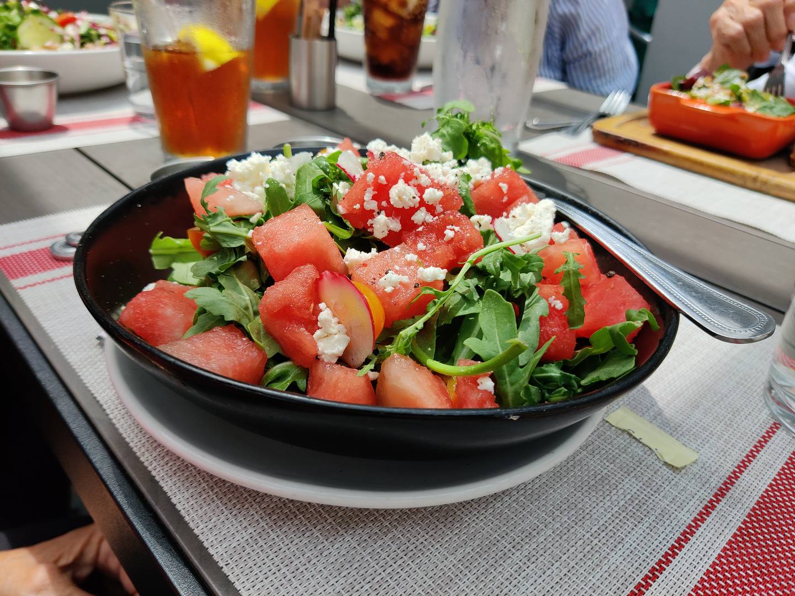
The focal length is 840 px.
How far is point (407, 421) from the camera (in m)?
0.30
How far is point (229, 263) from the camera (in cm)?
40.7
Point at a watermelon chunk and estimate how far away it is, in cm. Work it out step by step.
Position in the image: (395, 198)
Opposite edges: (338, 206), (457, 191)
Size in the image = sqrt((457 - 338)^2 + (206 - 191)^2) = 120 px
True size: about 5.9 cm
Distance from the camera = focal length * true size / size in the image = 840 * 5.9 / 120 = 41.3 cm
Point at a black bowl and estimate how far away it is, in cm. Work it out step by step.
Position in the image: (294, 413)
Opposite edges: (75, 279), (609, 403)
Size in the image = sqrt((609 - 75)^2 + (403 - 279)^2) = 548 px
True size: about 21.1 cm
Distance from the camera = focal length * true size / size in the image = 840 * 21.1 / 548 = 32.3 cm
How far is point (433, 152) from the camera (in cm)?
45.6
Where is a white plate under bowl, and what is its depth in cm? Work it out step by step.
Position in the image: (323, 467)
Opposite edges: (121, 399), (570, 455)
Size in the image = sqrt((570 - 121)^2 + (455 - 399)^2) = 452 px
True size: about 18.3 cm
Distance from the camera = focal length * true size / size in the image = 840 * 18.3 / 452 = 34.0 cm
